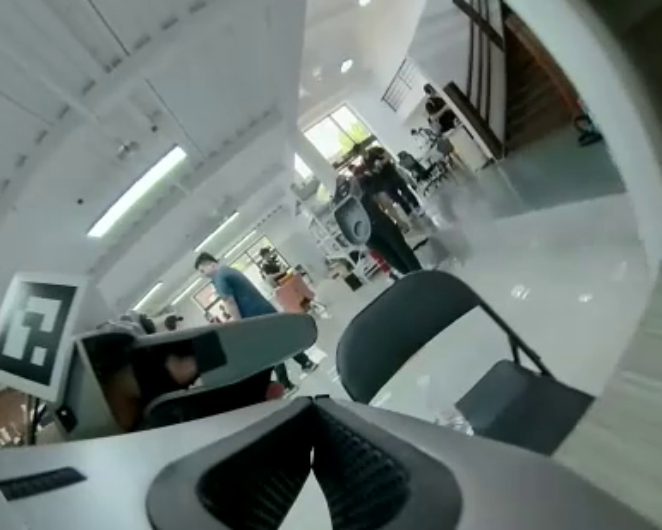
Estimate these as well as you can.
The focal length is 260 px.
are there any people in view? Yes, several people are standing around the room.
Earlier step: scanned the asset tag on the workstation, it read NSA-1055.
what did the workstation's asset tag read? The asset tag read NSA-1055.
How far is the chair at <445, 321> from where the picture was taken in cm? 67
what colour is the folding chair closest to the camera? black
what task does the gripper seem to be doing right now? It's not clear, as the gripper looks empty and is just facing a large room.
